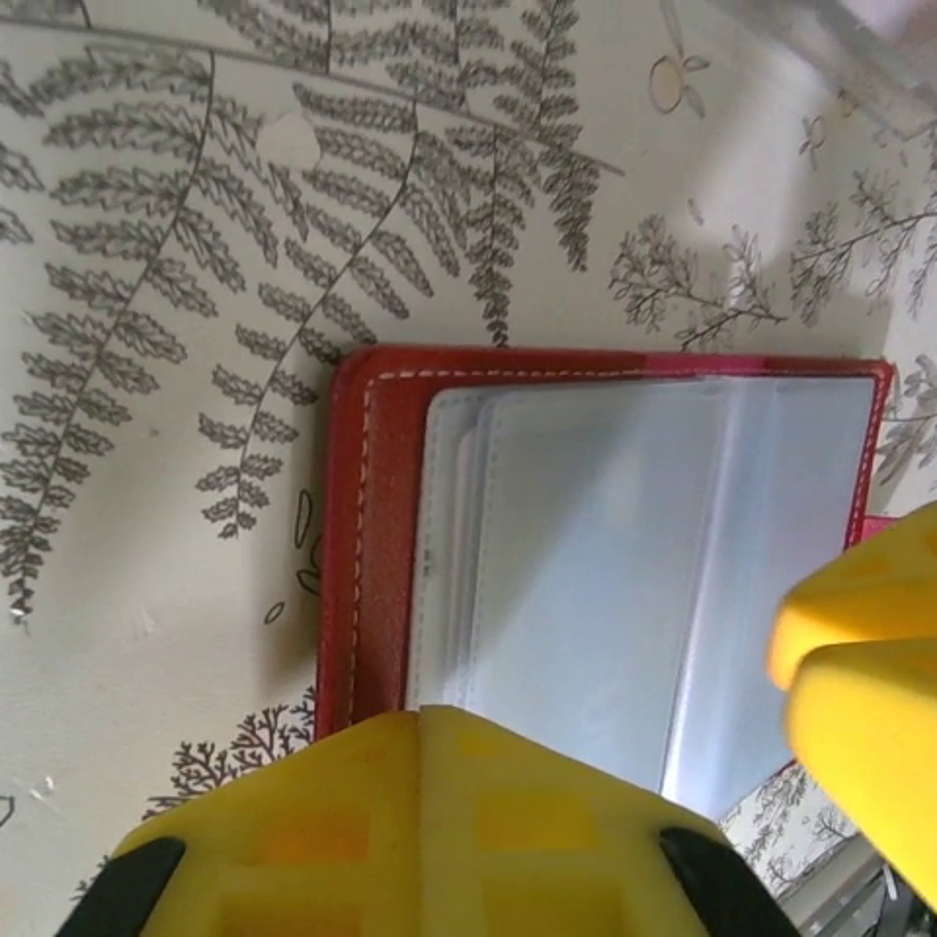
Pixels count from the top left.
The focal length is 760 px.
Distance between end-effector fingertips and the card holder at <619, 531>? (in cm) Roughly is fine. Answer in a sentence.
The distance from the fingertips to the card holder at <619, 531> is 5 centimetres.
What is the separation between the fingertips and the red cover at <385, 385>? (in cm) Roughly is fine. Answer in a sentence.
From the end effector fingertips to the red cover it is 4 centimetres.
